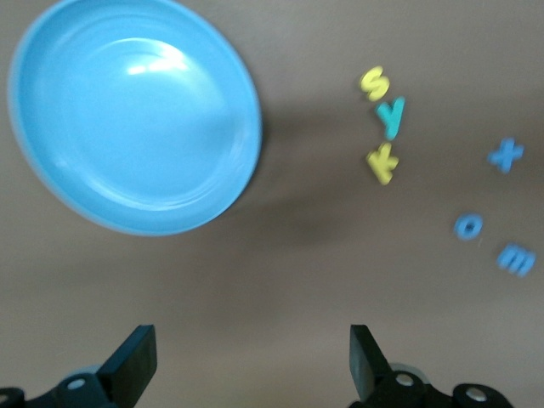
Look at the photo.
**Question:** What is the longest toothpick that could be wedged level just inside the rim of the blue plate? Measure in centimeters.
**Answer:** 19

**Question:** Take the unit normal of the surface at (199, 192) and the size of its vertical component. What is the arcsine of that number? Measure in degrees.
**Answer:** 68

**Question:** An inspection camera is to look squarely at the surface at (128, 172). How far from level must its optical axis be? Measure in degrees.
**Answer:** 87

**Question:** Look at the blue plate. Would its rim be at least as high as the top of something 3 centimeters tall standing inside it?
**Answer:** no

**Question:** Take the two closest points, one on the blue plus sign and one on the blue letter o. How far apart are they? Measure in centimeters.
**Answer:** 5

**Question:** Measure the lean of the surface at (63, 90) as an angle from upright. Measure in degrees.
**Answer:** 68

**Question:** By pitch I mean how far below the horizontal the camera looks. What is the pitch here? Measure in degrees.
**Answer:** 68

